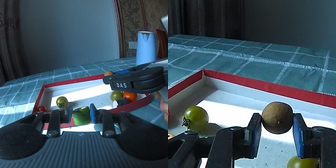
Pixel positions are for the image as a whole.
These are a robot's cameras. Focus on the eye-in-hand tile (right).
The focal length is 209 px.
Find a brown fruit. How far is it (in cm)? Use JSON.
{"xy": [277, 117], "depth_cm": 13.1}
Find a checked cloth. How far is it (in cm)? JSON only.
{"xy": [334, 72], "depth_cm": 45.8}
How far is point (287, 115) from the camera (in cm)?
13.3
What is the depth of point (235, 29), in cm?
137.6
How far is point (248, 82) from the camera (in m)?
0.34
